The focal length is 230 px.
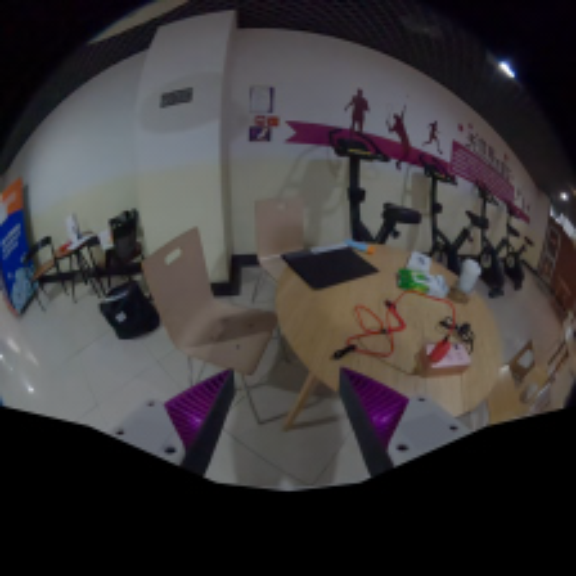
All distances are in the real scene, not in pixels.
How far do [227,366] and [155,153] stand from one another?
1503 mm

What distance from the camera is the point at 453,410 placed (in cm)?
34.9

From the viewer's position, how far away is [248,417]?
3.408ft

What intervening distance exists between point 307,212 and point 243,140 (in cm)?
97.6

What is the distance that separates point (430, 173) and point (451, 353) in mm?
2161

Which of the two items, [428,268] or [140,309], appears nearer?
[428,268]

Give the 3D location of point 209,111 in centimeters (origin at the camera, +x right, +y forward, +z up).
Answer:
(-53.6, 109.9, 119.5)

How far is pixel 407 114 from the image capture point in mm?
1631

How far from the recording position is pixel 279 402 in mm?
1133

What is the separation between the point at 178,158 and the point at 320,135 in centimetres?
129.6

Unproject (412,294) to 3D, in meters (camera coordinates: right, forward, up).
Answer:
(0.452, 0.728, -0.026)

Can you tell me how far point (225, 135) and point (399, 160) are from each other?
1.841 meters

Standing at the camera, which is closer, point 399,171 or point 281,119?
point 281,119

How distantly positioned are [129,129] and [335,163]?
6.584 ft

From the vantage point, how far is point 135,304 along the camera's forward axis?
135.0cm

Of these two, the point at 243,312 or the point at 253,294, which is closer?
the point at 243,312

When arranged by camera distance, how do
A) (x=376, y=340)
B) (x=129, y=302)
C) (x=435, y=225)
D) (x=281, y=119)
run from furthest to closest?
(x=435, y=225)
(x=281, y=119)
(x=129, y=302)
(x=376, y=340)

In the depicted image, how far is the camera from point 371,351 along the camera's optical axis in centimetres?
51.8

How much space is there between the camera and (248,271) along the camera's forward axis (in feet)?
7.388

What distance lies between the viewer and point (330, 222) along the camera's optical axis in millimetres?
2314

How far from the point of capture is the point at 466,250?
291.3 cm

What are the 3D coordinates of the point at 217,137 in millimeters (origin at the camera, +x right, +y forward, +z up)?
(-487, 1234, 1027)

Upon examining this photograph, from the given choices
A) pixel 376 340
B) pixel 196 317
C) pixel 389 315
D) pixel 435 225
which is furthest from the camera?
pixel 435 225
